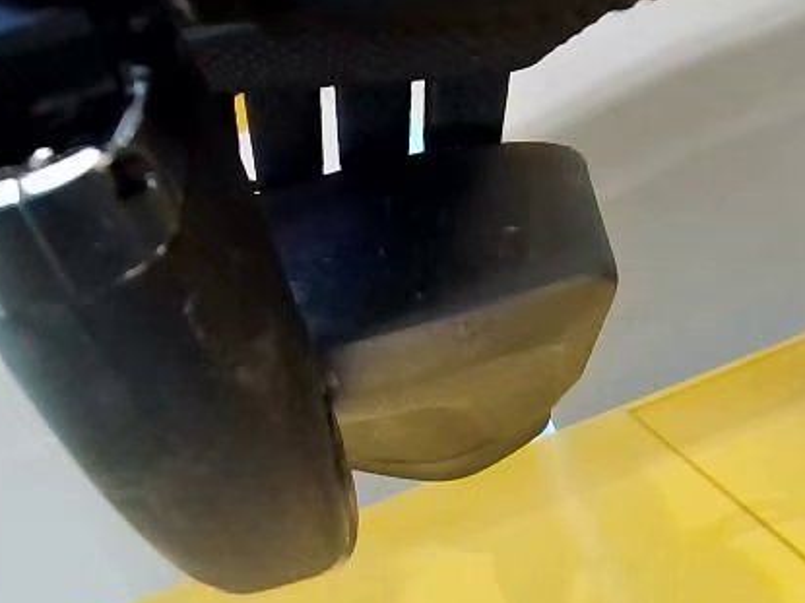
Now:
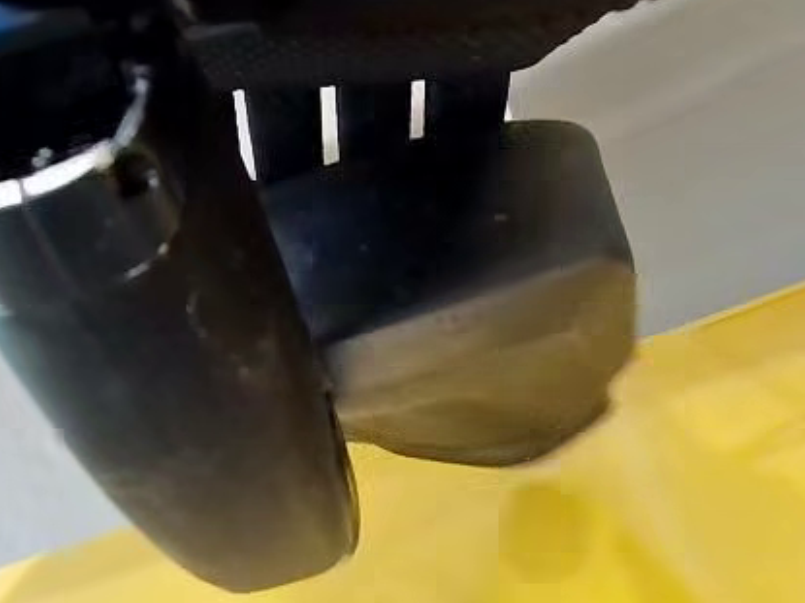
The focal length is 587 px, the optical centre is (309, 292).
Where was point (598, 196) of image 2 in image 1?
on the gripper
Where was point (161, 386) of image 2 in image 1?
on the gripper
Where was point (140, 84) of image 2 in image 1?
on the gripper
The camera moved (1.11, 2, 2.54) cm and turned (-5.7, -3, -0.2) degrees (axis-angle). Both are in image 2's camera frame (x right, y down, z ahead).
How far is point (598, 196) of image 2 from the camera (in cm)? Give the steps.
Match in image 1: it moves with the camera, so can't triangulate
Estimated depth: about 9.1 cm
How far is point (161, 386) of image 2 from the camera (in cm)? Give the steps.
Match in image 1: it moves with the camera, so can't triangulate
Estimated depth: about 6.0 cm
